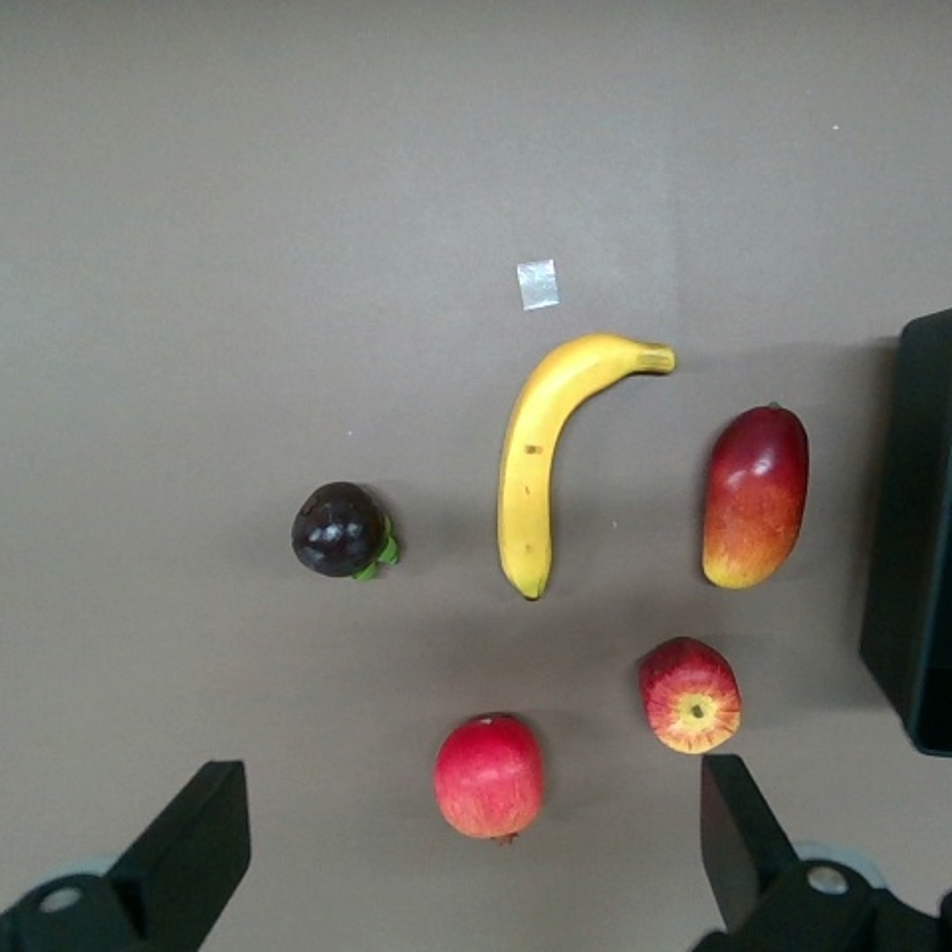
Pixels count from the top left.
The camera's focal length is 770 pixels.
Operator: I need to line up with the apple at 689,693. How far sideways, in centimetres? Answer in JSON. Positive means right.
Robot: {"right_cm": 11.4}
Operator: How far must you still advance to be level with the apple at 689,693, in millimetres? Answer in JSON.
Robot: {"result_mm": 324}
